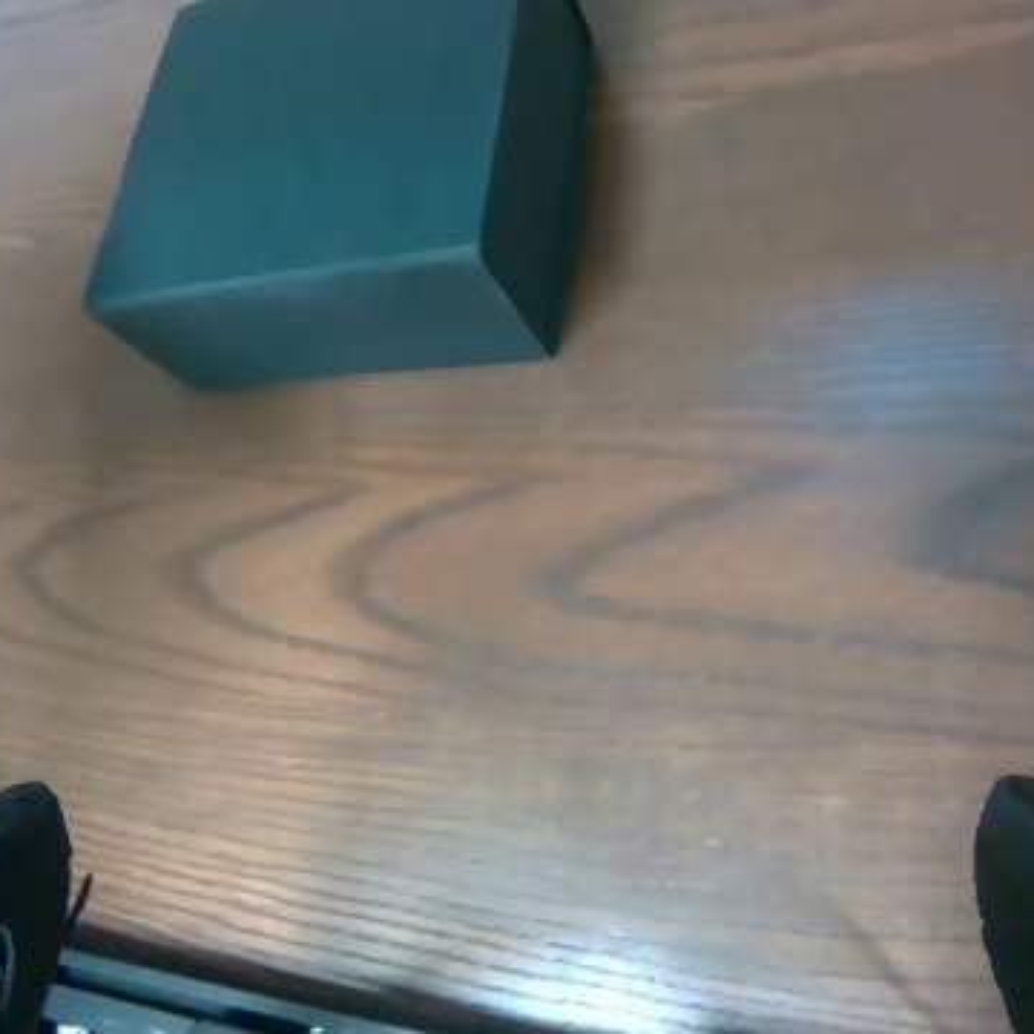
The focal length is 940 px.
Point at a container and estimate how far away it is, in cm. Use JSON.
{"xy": [343, 188], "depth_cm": 37.6}
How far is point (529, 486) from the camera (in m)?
0.39
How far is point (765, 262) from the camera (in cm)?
38.3
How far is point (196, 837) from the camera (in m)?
0.40
